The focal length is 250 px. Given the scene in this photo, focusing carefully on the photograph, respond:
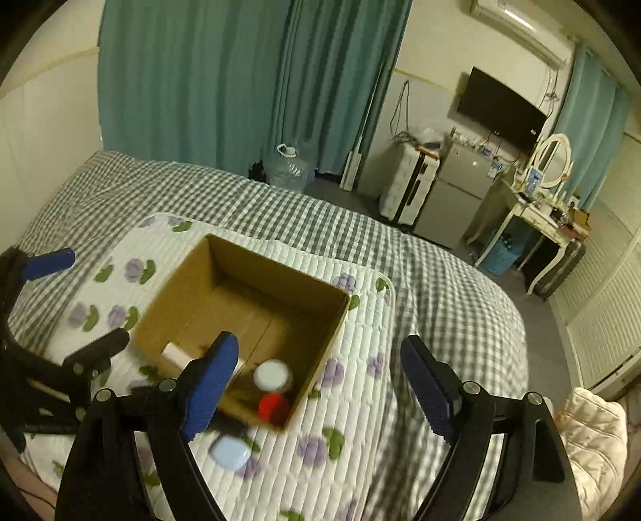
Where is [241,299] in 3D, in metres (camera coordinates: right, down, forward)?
(-0.130, 0.050, 0.393)

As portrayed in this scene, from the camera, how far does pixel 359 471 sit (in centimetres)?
24.3

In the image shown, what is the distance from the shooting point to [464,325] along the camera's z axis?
0.348m

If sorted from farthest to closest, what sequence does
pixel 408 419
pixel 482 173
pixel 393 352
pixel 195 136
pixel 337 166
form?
pixel 337 166
pixel 482 173
pixel 195 136
pixel 393 352
pixel 408 419

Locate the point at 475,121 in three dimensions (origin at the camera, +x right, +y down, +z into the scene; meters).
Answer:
(1.193, -1.131, 1.365)

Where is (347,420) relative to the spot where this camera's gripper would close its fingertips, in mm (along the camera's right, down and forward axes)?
(37, 173, 165)

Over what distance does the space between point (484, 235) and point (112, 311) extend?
240.1 cm

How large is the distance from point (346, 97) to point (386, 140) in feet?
1.658

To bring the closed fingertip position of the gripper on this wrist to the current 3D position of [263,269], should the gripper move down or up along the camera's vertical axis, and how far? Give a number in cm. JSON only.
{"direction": "up", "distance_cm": 3.5}

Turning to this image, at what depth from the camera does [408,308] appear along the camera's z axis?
40.7 cm

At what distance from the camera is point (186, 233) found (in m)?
0.449

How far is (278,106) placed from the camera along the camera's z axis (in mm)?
1817

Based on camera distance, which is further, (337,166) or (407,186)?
(337,166)

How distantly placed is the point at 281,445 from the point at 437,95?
2152 millimetres

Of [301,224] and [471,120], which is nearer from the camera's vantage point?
[301,224]

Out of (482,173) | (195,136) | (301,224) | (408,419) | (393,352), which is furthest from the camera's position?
(482,173)

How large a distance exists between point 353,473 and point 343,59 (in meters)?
2.291

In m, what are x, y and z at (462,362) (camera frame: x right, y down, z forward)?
(0.209, 0.138, 0.300)

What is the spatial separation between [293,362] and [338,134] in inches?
81.07

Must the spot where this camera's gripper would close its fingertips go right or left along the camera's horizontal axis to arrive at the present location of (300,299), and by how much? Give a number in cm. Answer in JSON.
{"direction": "left", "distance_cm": 3.1}

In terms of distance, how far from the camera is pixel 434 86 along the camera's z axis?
4.440 feet

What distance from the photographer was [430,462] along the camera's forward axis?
0.215 m

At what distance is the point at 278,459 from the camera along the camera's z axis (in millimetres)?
258

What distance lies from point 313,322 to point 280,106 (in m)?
2.110

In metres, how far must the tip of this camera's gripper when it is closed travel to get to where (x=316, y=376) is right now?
0.141

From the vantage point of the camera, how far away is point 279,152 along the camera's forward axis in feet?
4.830

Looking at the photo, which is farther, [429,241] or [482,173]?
[429,241]
